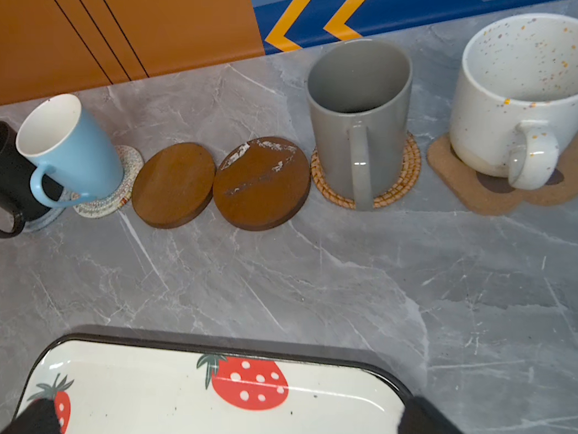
Prompt: Which sits in front relative to the camera, the spot at x=477, y=74 or the spot at x=247, y=200?
Response: the spot at x=477, y=74

Prompt: The spot at x=302, y=203 — depth? A rough figure will do.
Response: 388 millimeters

Prompt: Give me the depth of the spot at x=105, y=331. A rough figure will do.
Response: 364 millimeters

Prompt: How far off is the spot at x=301, y=49 from whoever took this picture? A rough figure will do.
Response: 511 millimeters

